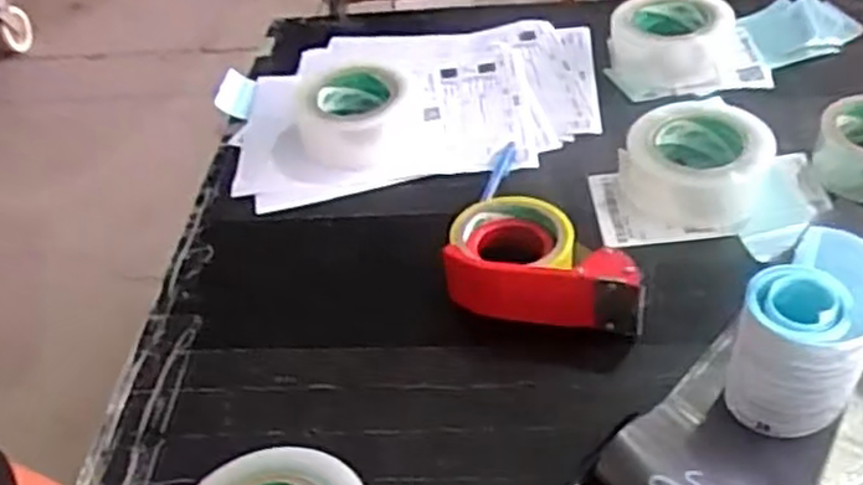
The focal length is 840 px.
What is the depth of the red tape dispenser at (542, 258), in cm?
67.8
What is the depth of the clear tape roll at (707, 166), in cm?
76.4
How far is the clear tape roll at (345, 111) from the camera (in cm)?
85.1
